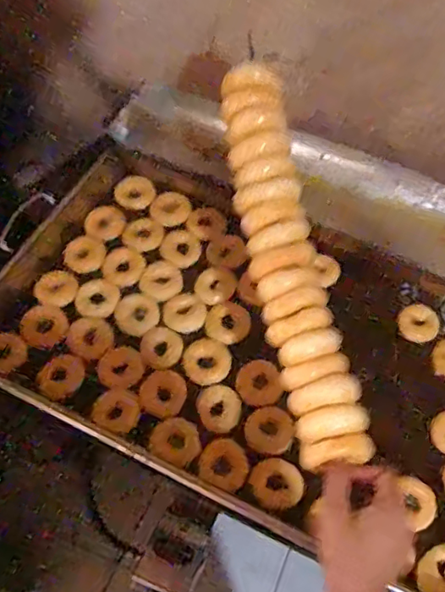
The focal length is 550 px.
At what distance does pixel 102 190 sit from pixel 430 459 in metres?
0.714

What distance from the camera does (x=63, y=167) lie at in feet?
3.122

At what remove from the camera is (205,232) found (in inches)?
39.98

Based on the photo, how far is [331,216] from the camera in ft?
3.121

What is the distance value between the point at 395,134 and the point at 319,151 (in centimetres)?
12.8

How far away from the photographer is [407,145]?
0.886 metres

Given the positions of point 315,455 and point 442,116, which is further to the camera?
point 442,116

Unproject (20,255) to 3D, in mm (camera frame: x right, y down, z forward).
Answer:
(-328, -66, 920)

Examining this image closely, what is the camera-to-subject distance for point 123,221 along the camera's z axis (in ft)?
3.329

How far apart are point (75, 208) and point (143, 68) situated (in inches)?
10.65

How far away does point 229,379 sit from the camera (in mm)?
880

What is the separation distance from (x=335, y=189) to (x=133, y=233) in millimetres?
372

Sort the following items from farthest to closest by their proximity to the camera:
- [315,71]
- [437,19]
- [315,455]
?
[315,71] > [437,19] > [315,455]

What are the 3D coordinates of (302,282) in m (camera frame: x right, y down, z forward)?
(0.087, -0.015, 0.584)

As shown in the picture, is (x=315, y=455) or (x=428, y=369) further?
(x=428, y=369)

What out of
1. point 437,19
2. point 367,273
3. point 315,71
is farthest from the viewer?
point 367,273

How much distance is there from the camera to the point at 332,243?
3.166 feet

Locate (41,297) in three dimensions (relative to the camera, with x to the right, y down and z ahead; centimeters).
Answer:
(-29.9, 0.2, 93.5)

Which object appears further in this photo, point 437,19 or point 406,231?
point 406,231

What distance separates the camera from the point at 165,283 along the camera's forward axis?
0.958m

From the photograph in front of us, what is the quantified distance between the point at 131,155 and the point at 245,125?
0.444m

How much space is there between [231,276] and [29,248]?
13.37 inches

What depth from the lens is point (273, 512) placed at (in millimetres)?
807
